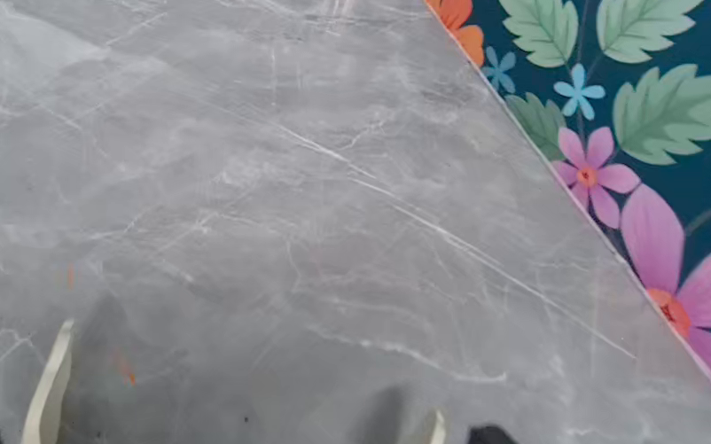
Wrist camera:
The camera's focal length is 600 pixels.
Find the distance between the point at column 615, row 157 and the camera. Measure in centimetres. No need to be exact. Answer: 40 centimetres
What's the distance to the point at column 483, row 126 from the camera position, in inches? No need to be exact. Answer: 14 inches
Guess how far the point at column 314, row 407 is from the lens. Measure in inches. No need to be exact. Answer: 9 inches
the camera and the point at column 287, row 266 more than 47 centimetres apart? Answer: No
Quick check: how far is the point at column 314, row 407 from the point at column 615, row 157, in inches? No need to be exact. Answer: 10 inches
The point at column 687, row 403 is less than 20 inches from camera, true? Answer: Yes
